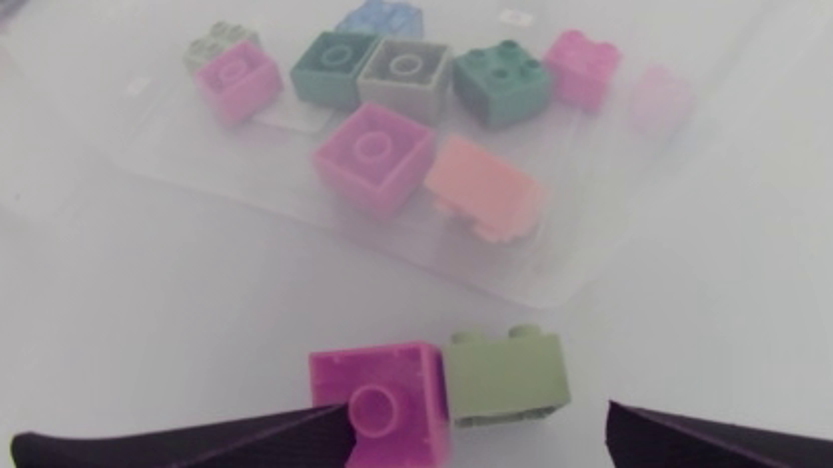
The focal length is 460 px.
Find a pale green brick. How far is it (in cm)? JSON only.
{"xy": [505, 379], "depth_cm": 9.9}
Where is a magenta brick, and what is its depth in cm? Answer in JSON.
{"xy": [381, 405], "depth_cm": 10.3}
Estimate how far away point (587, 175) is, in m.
0.180
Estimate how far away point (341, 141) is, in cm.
14.9
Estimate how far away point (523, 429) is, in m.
0.139
